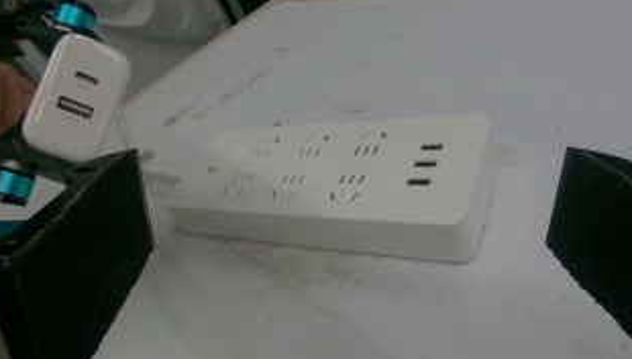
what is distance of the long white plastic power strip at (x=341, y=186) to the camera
25.5cm
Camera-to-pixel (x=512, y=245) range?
21.9cm
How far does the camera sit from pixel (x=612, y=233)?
7.6cm
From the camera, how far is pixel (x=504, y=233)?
22.7cm
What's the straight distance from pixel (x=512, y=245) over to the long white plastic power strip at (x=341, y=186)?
9.5cm
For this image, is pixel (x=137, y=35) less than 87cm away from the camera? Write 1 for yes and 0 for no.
0
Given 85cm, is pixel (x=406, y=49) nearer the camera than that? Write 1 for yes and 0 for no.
1
